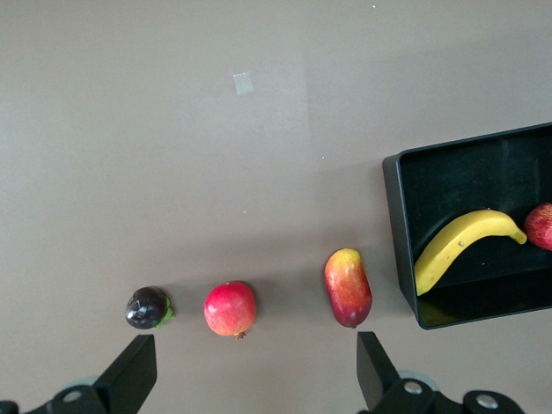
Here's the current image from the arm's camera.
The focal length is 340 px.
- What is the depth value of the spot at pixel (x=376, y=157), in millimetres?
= 517
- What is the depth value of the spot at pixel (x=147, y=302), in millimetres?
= 508
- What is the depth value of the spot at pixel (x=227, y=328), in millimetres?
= 493
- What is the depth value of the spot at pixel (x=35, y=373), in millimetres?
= 584
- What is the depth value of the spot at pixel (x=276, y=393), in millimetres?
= 580
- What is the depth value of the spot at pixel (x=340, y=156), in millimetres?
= 517
